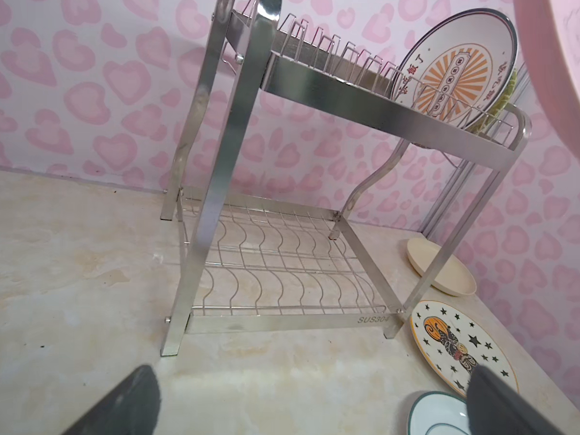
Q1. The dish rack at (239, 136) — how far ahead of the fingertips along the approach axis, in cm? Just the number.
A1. 22.7

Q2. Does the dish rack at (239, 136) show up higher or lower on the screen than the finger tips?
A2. higher

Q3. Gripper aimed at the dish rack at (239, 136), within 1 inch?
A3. no

